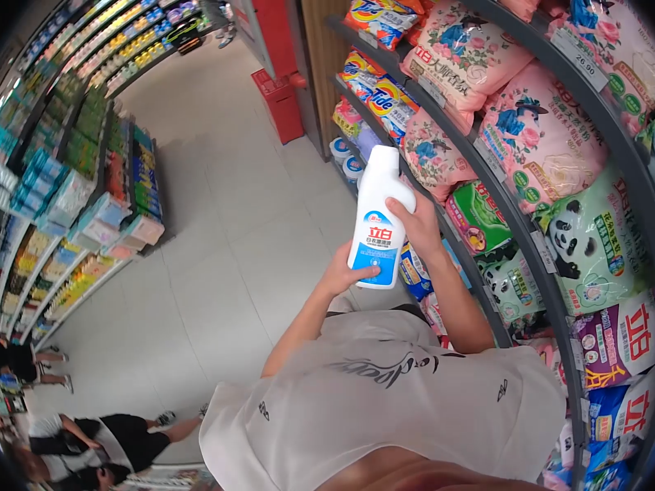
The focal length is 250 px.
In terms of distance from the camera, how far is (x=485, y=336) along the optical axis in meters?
0.38

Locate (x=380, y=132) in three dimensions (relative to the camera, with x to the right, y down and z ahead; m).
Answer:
(0.199, -0.427, 0.867)

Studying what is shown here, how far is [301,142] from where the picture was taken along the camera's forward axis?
1.86m

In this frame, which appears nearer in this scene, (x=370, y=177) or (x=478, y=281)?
(x=370, y=177)

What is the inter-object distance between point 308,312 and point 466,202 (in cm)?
53.3

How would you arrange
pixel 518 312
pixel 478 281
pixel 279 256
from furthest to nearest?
pixel 279 256
pixel 478 281
pixel 518 312

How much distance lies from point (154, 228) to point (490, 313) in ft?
6.51

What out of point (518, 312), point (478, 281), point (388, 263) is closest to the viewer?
point (388, 263)

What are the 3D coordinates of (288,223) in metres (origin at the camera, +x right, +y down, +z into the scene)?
(-0.280, -0.158, 1.789)

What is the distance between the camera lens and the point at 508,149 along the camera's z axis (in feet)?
1.23

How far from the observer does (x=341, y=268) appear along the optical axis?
440 millimetres

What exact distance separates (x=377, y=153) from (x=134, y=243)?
180.4cm

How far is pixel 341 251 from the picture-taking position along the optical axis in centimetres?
45.0

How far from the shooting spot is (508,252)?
2.146 feet

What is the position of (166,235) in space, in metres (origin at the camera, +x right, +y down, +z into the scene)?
(-1.330, -0.088, 1.776)

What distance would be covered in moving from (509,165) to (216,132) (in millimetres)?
2376

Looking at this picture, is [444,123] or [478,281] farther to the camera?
[478,281]

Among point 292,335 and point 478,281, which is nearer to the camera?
point 292,335

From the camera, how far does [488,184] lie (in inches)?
18.16

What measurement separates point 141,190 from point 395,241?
175.7cm

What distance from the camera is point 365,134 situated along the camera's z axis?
1023mm

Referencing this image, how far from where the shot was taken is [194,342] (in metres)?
1.58

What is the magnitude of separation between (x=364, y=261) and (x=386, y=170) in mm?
157
